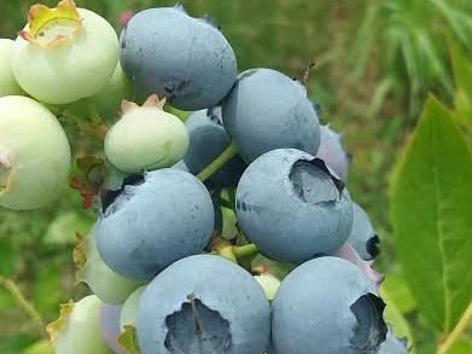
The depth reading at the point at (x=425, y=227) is 9.5 inches.
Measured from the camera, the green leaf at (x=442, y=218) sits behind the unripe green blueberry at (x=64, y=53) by 3.0 inches.
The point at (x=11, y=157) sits 6.3 inches from the camera.
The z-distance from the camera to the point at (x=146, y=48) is 6.6 inches.
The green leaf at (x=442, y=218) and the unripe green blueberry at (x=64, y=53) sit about 3.9 inches from each other.
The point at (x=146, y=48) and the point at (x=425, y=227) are 3.5 inches apart.
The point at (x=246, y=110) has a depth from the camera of 6.7 inches.
